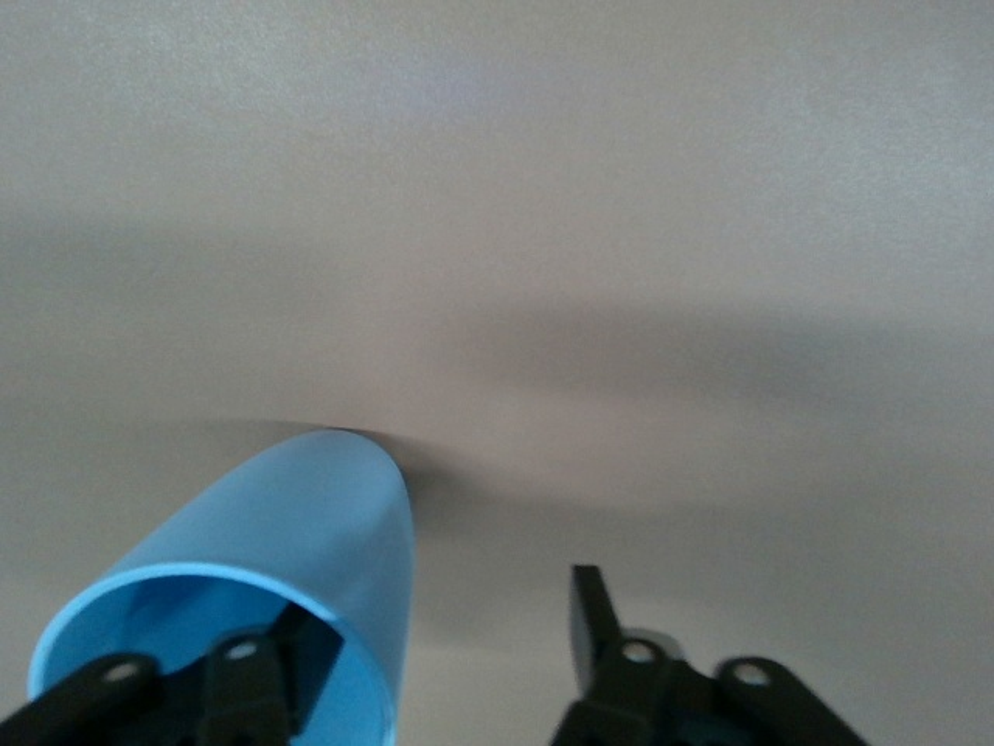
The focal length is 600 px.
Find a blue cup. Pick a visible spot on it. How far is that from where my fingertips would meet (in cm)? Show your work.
Where the fingertips would meet: pixel (461, 594), depth ≈ 16.4 cm
Blue cup: pixel (305, 527), depth ≈ 14.0 cm
Ahead = object depth - fingertip depth = 14.0 - 16.4 = -2.4 cm
Right of the fingertips ≈ -3.5 cm
Down from the fingertips ≈ -2.4 cm
Total distance = √(ahead² + right² + down²) = √((-2.4)² + (-3.5)² + (-2.4)²) = 4.9 cm
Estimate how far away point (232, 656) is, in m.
0.110
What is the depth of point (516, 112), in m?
0.189
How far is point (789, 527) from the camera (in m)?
0.231
